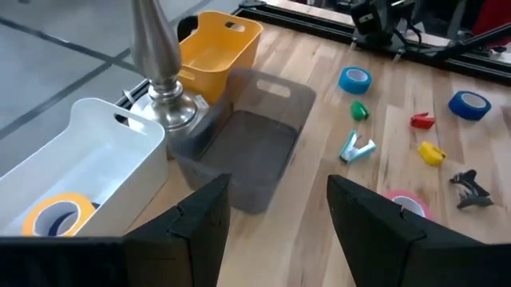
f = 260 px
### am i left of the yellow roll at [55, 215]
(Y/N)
N

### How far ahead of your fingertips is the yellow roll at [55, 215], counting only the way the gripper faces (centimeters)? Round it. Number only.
13

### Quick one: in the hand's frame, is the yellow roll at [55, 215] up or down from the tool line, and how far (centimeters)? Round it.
11 down

